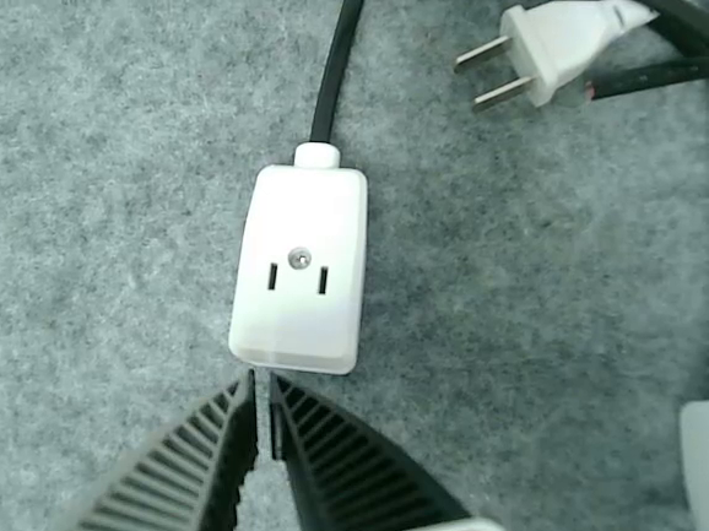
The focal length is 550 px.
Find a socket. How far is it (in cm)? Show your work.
Location: (297, 285)
Edge pixels: (242, 249), (365, 263)
Size in pixels = √((365 - 242)² + (263 - 249)²) = 124 px
True size ≈ 3.0 cm
Depth = focal length · true size / size in pixels = 550 · 3.0 / 124 = 13.3 cm
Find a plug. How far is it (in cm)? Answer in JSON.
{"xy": [542, 43], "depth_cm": 13.5}
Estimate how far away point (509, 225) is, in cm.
14.5
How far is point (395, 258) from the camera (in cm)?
14.8
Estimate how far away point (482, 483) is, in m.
0.141
